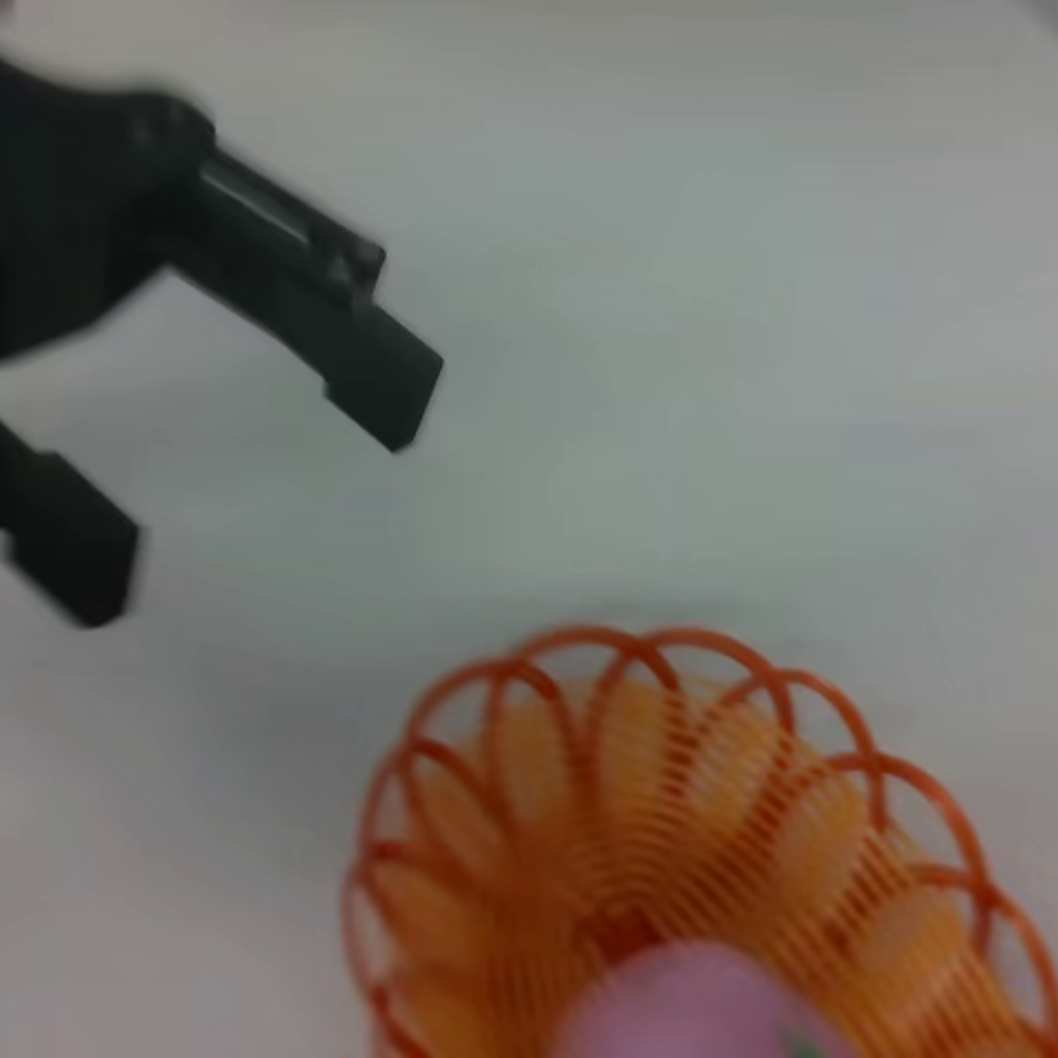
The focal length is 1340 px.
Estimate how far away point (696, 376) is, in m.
0.42
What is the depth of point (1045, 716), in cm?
33.8
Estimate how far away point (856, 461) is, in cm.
39.7
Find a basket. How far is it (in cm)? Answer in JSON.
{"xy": [559, 825], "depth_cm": 31.0}
